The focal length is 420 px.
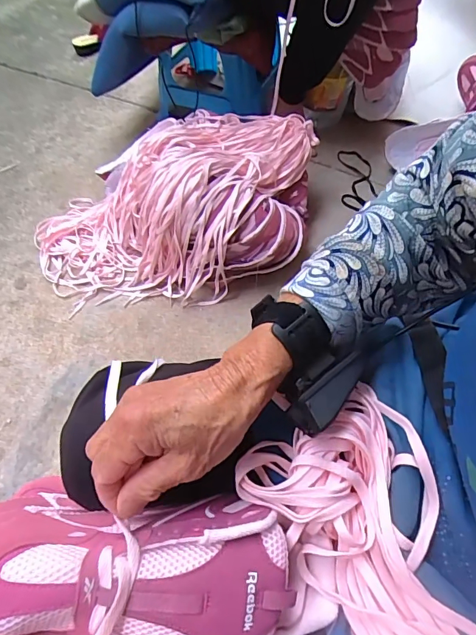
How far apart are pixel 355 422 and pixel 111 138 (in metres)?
1.17

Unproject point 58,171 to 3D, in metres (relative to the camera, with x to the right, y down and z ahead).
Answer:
(-0.486, -0.395, 1.139)

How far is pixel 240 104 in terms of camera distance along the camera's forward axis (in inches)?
49.77

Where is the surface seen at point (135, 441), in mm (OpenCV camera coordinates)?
(-60, 73, 248)

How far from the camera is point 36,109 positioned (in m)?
1.28

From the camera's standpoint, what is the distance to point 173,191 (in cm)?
78.0

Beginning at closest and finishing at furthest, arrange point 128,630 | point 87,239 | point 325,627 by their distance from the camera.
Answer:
point 128,630, point 325,627, point 87,239

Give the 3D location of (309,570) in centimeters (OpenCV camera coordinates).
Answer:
(5.3, 18.7, 31.1)

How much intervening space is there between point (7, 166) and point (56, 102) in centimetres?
30.8

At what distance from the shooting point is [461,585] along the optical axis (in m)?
0.28

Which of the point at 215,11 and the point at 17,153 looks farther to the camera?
the point at 17,153

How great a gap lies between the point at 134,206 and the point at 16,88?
86.2cm

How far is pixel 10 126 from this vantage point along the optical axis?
1224 millimetres

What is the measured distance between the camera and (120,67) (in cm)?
104.2

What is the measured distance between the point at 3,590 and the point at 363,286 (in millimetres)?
291

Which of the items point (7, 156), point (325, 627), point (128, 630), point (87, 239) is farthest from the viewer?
point (7, 156)

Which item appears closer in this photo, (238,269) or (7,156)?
(238,269)

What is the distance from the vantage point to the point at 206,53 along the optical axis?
4.142 feet

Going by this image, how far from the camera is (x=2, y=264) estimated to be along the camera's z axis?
96.0cm

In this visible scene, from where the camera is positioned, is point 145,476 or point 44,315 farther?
point 44,315

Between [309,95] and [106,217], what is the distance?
60.8 cm

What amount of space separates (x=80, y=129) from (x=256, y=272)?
77.2 cm

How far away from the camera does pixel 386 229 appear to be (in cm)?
30.4
